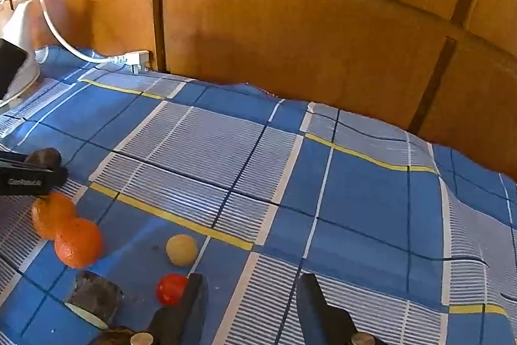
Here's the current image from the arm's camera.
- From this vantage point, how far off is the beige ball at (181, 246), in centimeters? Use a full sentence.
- The beige ball at (181, 246) lies at roughly 22 centimeters from the camera.
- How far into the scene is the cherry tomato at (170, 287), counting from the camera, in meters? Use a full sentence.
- The z-distance from the camera to the cherry tomato at (170, 287) is 0.20 meters.
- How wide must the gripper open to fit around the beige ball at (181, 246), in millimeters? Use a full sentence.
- Width-wise, the beige ball at (181, 246) comes in at 24 millimeters.
